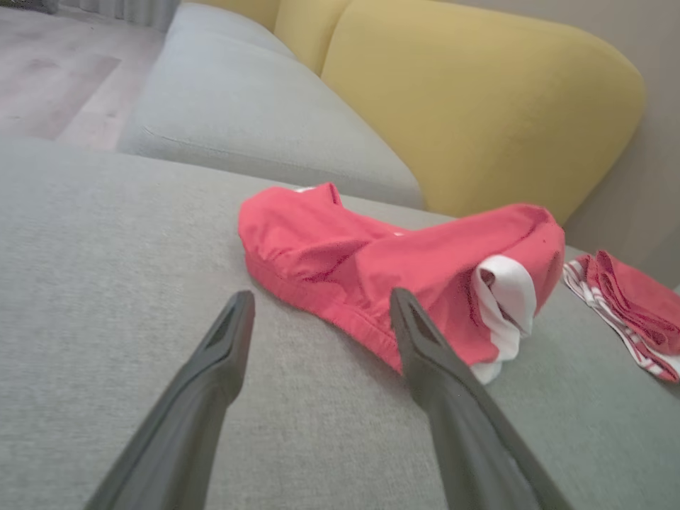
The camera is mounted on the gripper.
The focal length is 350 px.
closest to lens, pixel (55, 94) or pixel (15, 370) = Pixel (15, 370)
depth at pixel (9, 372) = 141 millimetres
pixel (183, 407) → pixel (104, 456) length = 111 millimetres
